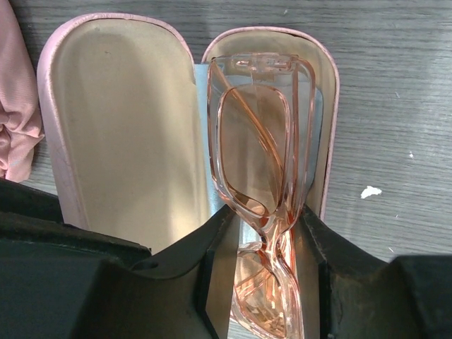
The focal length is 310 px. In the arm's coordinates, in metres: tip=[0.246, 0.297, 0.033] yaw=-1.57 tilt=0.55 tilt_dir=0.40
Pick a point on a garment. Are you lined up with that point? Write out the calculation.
Garment: at (9, 134)
Going straight down, the gripper lands at: (264, 210)
Offset right in the picture ~ -0.149 m
Offset up in the picture ~ 0.030 m
Picture right, in the arm's axes = (cos(yaw), sin(yaw)) = (cos(-1.57), sin(-1.57)) = (0.001, -1.000)
Picture up, in the arm's axes = (-sin(yaw), cos(yaw)) = (1.000, 0.001)
Move = offset right * picture right + offset up * picture up = -0.149 * (0.001, -1.000) + 0.030 * (1.000, 0.001) = (0.030, 0.149) m
Target = tip + move = (0.246, 0.297) + (0.030, 0.149) = (0.276, 0.446) m
Length of the move = sqrt(0.030**2 + 0.149**2) = 0.152 m
Lined up (within 0.02 m)? 0.152 >= 0.02, so no
